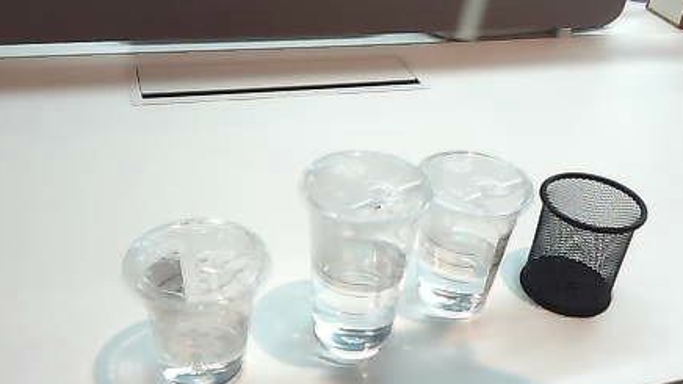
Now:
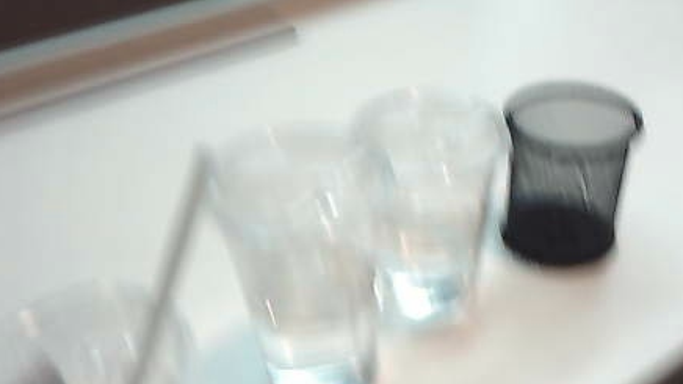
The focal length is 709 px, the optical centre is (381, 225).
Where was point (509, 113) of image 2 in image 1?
[545, 185]
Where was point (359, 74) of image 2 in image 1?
[457, 128]
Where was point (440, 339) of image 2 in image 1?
[443, 336]
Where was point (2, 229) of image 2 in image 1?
[160, 172]
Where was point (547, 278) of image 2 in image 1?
[541, 318]
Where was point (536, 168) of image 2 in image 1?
[555, 229]
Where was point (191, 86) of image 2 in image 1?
[324, 104]
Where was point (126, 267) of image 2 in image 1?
[237, 222]
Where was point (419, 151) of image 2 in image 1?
[460, 192]
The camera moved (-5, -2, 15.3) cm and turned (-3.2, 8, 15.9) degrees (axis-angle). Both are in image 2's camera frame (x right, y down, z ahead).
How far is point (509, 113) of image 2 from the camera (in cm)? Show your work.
Same point in image 1: (545, 185)
Lens distortion: small
Corrected for the turn = (545, 185) rotated by (3.2, -8, -15.9) degrees = (423, 117)
Shift in x = 423 - 509 = -86 px
Pixels from centre = 423 - 381 = 42 px
Depth = (focal length · move right - pixels from centre · move ahead) / shift = (709 · (-5) - 42 · 15.3) / (-86) = (-3545 - 642.6) / (-86) = -4187.6 / (-86) = 48.7 cm
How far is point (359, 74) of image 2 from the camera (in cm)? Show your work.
Same point in image 1: (457, 128)
Lens distortion: small
Corrected for the turn = (457, 128) rotated by (3.2, -8, -15.9) degrees = (324, 84)
Shift in x = 324 - 359 = -35 px
Pixels from centre = 324 - 381 = -57 px
Depth = (focal length · move right - pixels from centre · move ahead) / shift = (709 · (-5) - (-57) · 15.3) / (-35) = (-3545 - (-872.1)) / (-35) = -2672.9 / (-35) = 76.4 cm
